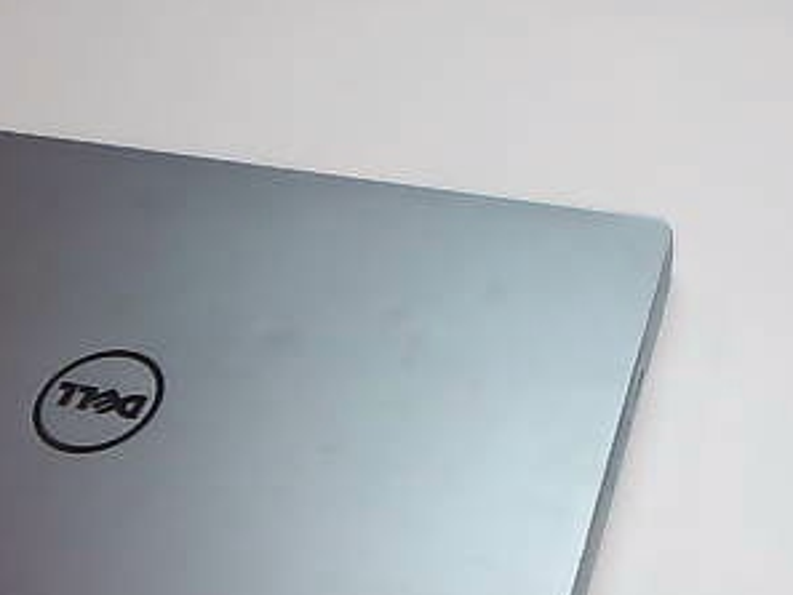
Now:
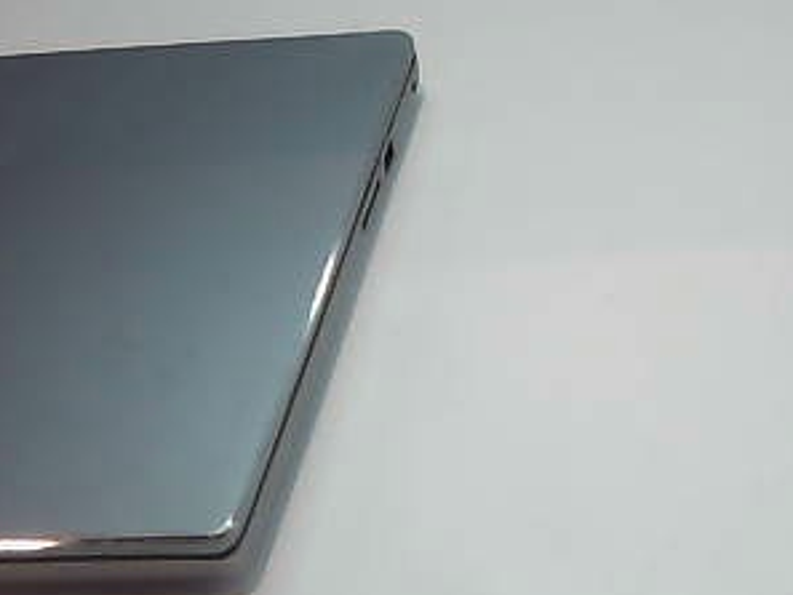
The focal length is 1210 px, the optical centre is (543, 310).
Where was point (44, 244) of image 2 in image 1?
[311, 454]
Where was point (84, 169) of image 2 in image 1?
[348, 354]
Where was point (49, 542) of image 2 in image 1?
out of view
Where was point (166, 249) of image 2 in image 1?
[426, 492]
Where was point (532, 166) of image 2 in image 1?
[777, 416]
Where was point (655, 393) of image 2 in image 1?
out of view
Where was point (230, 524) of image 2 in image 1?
out of view
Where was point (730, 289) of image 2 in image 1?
out of view
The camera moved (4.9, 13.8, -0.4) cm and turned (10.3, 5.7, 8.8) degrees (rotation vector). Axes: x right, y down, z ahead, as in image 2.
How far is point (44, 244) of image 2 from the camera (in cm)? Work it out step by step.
Same point in image 1: (311, 454)
Lens distortion: small
Corrected for the turn = (311, 454) rotated by (-10.3, -5.7, -8.8) degrees = (215, 734)
Disparity in y = 734 - 244 = 490 px
Pixels from centre = 734 - 310 = 424 px
Depth = (focal length * move down - pixels from centre * move ahead) / disparity = (1210 * 13.8 - 424 * (-0.4)) / 490 = (16698 - (-169.6)) / 490 = 16867.6 / 490 = 34.4 cm
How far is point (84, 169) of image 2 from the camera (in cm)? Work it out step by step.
Same point in image 1: (348, 354)
Lens distortion: small
Corrected for the turn = (348, 354) rotated by (-10.3, -5.7, -8.8) degrees = (242, 619)
Disparity in y = 619 - 169 = 450 px
Pixels from centre = 619 - 310 = 309 px
Depth = (focal length * move down - pixels from centre * move ahead) / disparity = (1210 * 13.8 - 309 * (-0.4)) / 450 = (16698 - (-123.6)) / 450 = 16821.6 / 450 = 37.4 cm
